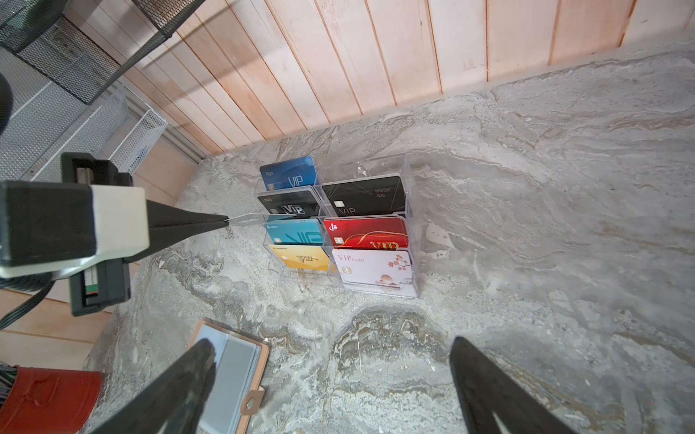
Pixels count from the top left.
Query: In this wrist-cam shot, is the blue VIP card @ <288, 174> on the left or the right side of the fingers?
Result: left
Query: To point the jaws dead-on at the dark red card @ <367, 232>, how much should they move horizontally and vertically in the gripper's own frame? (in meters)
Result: right by 0.041 / down by 0.042
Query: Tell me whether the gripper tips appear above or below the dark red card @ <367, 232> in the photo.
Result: below
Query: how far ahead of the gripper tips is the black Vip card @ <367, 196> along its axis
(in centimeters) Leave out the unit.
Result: 16.9
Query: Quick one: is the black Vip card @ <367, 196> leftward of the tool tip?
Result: no
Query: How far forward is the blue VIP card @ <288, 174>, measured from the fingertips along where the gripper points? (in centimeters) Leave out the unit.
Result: 22.9
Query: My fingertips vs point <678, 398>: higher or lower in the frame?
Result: higher
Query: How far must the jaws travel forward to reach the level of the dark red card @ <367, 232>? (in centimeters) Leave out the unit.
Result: 15.4
